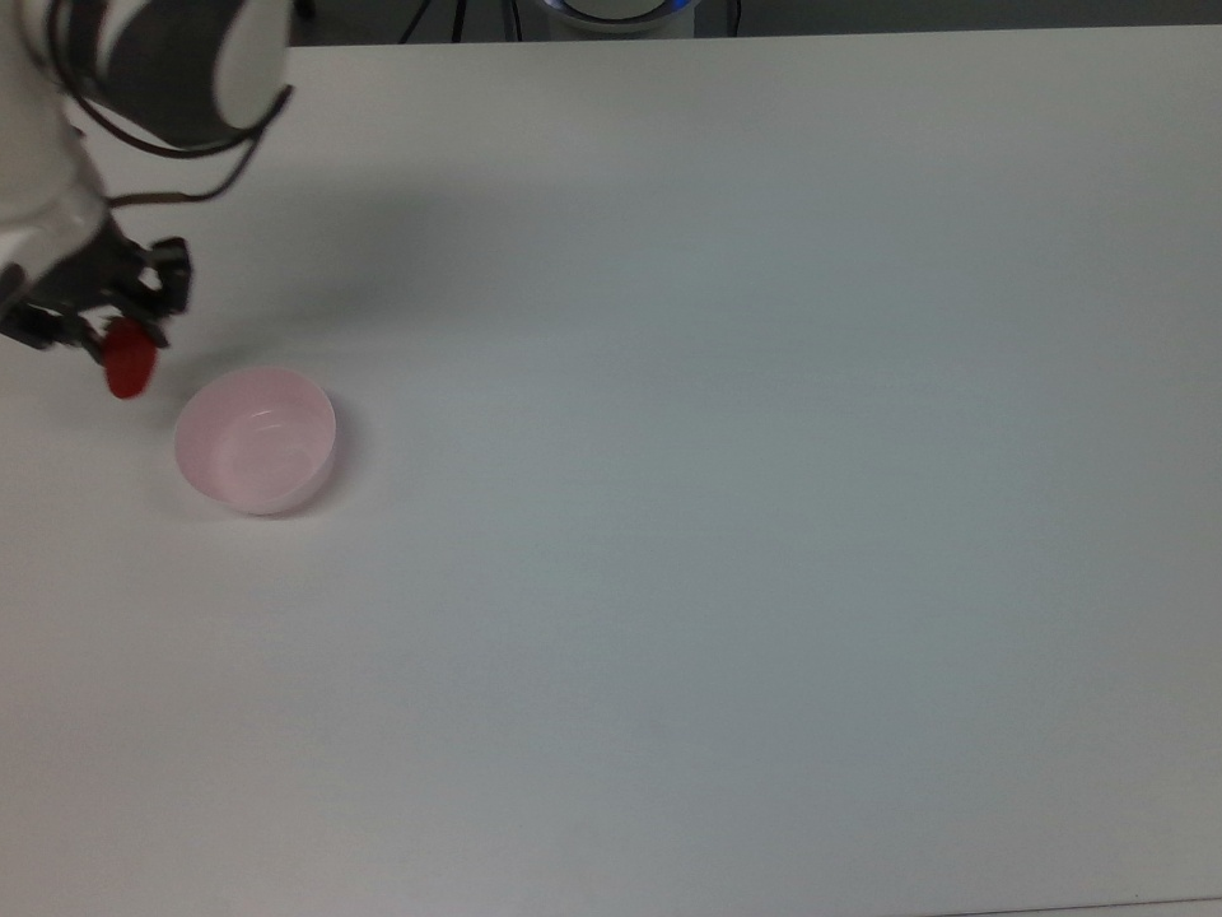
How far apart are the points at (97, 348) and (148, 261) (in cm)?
10.7
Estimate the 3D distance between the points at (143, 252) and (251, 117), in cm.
20.1
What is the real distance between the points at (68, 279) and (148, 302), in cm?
11.3
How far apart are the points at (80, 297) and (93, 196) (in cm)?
8.3
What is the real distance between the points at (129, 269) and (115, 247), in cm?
3.5
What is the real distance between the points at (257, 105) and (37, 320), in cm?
29.8
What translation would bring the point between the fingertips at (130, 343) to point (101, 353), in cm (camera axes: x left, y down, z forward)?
1.3, 0.9, -1.7
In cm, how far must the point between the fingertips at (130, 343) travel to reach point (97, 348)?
2.7
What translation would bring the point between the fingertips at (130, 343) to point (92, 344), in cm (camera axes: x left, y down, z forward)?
1.1, 0.4, -3.2
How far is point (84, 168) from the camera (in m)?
0.655
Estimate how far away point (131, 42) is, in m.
0.579
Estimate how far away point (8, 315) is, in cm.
75.5
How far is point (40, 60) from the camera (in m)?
0.604
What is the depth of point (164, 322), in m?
0.835
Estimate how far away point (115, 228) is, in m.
0.725
